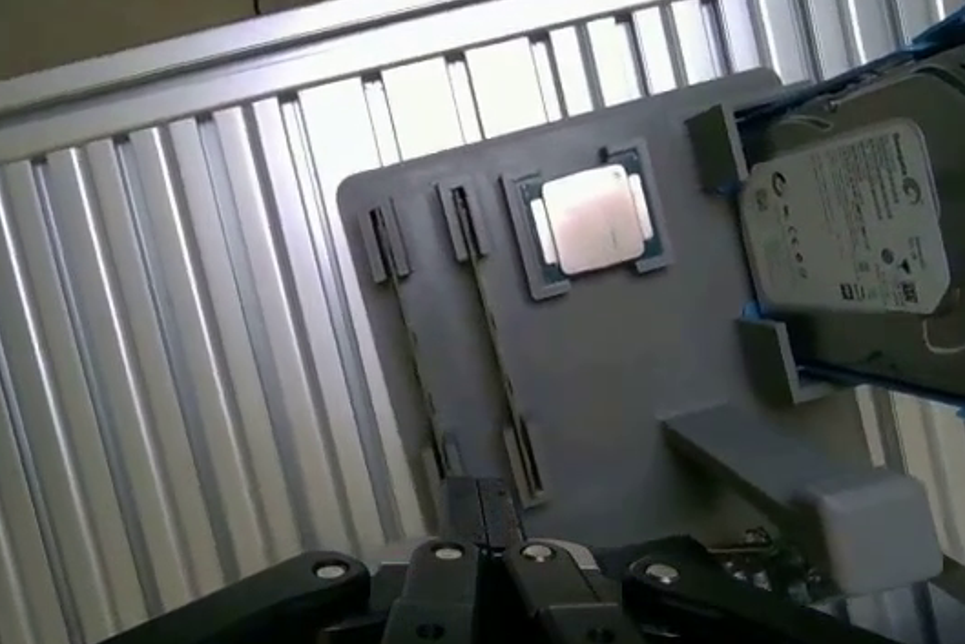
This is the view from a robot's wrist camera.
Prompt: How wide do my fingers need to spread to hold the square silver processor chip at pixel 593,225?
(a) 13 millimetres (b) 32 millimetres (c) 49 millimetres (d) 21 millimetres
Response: (c) 49 millimetres

